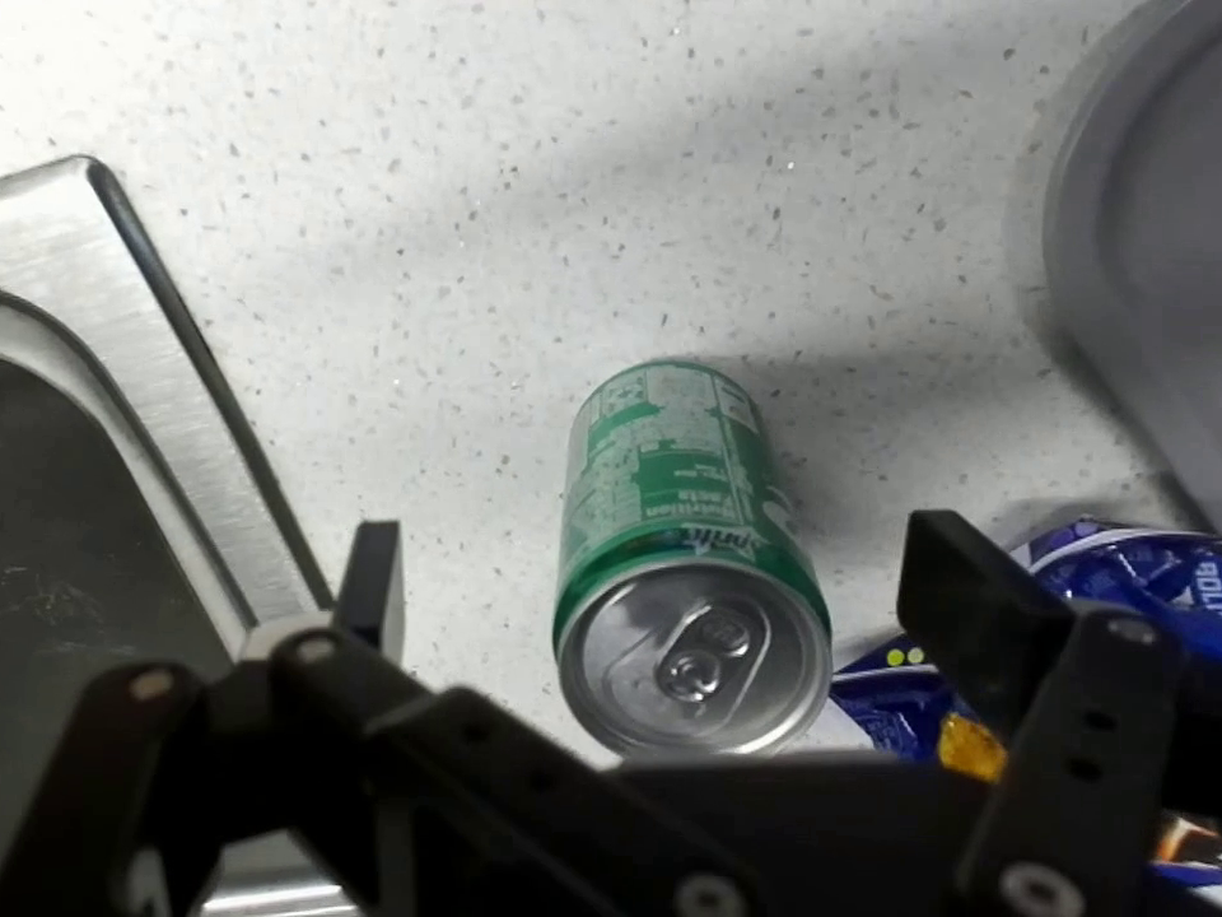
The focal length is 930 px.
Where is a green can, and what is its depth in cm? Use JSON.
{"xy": [674, 473], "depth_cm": 20.3}
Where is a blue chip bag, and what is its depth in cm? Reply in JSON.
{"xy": [1170, 587], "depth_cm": 23.0}
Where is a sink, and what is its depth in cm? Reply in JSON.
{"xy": [75, 256], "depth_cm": 27.1}
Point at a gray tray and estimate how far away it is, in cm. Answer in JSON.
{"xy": [1195, 269], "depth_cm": 23.6}
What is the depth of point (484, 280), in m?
0.262
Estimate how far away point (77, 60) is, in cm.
24.8
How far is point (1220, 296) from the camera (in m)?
0.238
